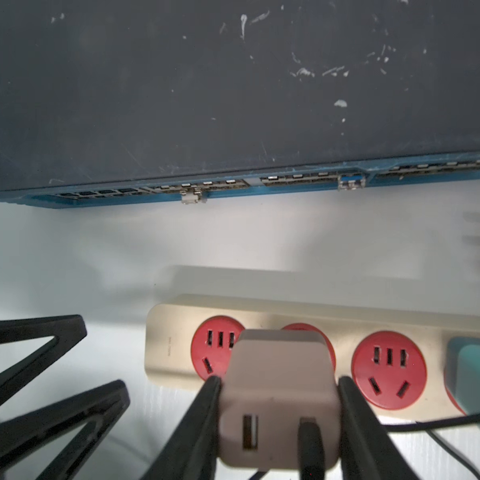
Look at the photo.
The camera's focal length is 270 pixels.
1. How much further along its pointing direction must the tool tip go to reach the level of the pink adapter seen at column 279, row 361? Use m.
0.008
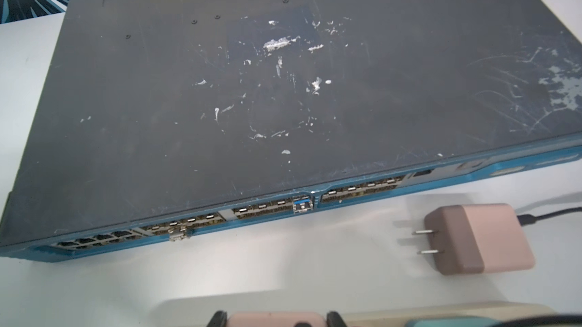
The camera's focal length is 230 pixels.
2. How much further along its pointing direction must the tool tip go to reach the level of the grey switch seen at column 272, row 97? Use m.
0.133
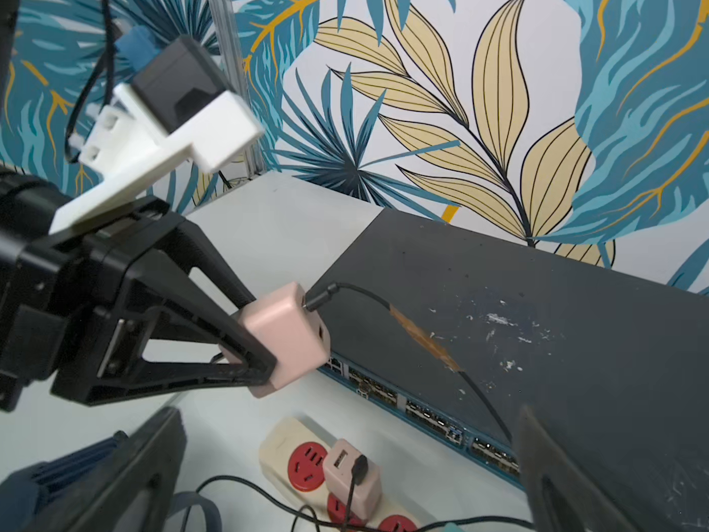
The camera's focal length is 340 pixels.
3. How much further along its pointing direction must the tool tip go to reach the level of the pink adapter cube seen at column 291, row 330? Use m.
0.071
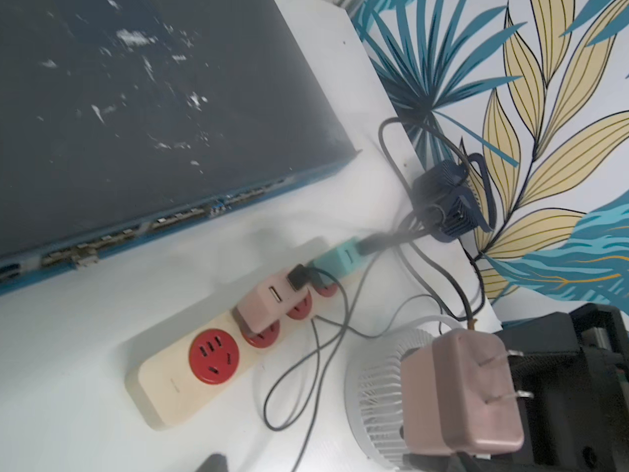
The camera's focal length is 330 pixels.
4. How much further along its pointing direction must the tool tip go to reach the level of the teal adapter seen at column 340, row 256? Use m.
0.207
